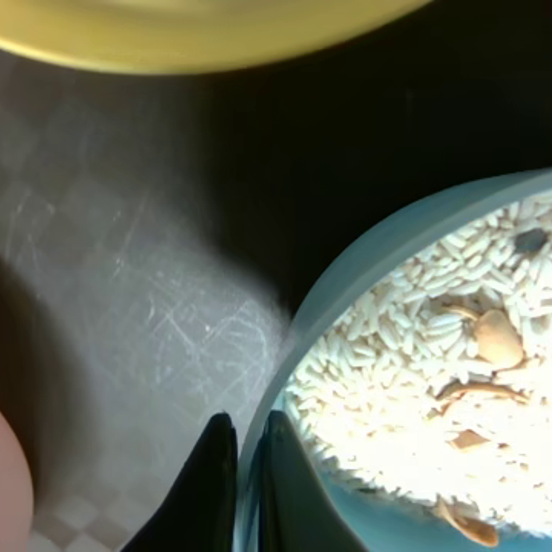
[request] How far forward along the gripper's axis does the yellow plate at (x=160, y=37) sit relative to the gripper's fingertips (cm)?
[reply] 3.6 cm forward.
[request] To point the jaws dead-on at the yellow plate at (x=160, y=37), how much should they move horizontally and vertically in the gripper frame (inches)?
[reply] Shift 0.6 in to the left and 2.9 in up.
